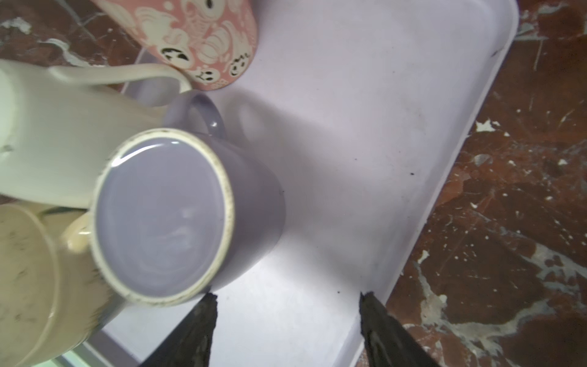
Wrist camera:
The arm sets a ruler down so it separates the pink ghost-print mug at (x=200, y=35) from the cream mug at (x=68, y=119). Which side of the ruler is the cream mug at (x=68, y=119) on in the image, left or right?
left

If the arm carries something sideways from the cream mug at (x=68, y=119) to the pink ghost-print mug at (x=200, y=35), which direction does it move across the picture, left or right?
right

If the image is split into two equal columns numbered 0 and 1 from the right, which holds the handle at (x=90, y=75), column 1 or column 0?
column 1

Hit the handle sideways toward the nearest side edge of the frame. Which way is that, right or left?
left

